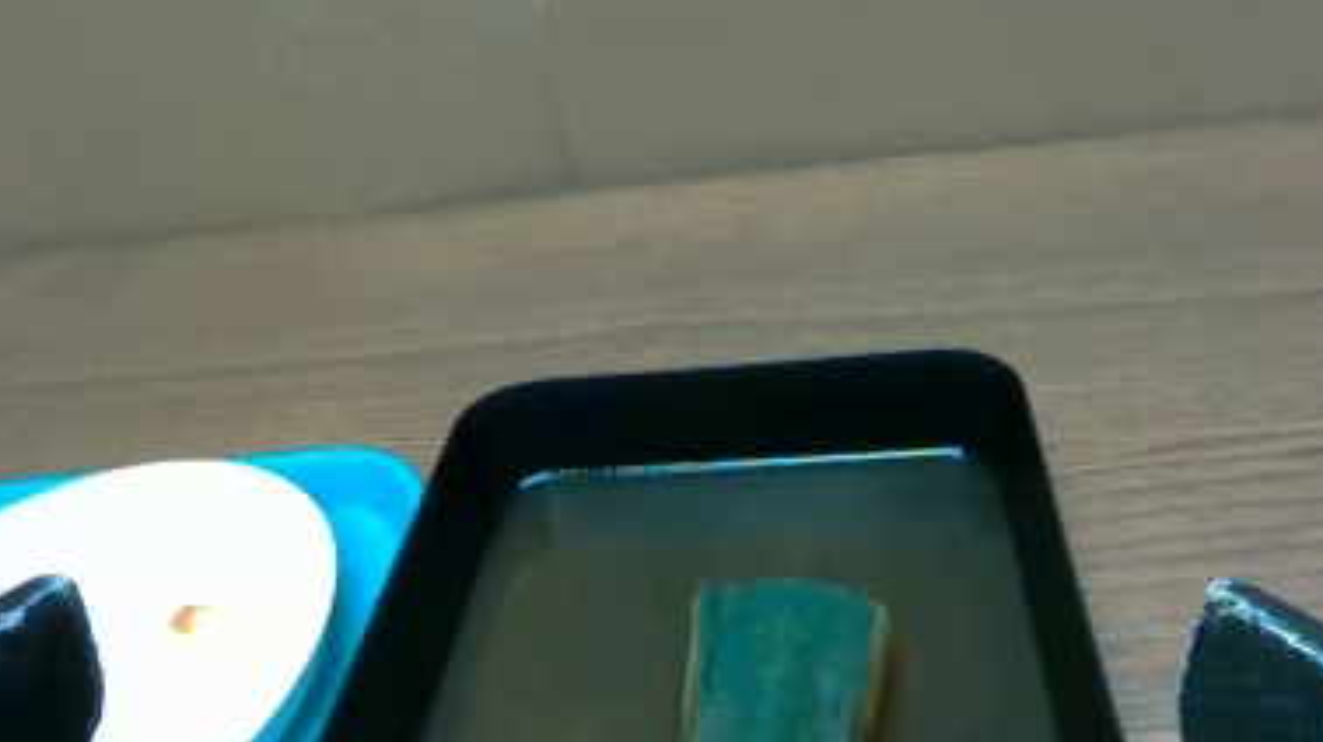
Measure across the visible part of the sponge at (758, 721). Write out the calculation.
Actual span ≈ 4.5 cm
Endpoints: (684, 713), (869, 733)
Span in pixels = √((869 − 684)² + (733 − 713)²) = 186 px
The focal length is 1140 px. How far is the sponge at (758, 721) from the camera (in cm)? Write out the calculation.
Depth = focal length × actual span ÷ span in pixels = 1140 × 4.5 ÷ 186 = 27.6 cm
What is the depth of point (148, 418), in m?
0.508
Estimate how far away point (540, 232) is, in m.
0.612
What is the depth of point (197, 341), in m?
0.568
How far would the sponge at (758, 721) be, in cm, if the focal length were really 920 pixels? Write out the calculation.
Depth = focal length × actual span ÷ span in pixels = 920 × 4.5 ÷ 186 = 22.3 cm
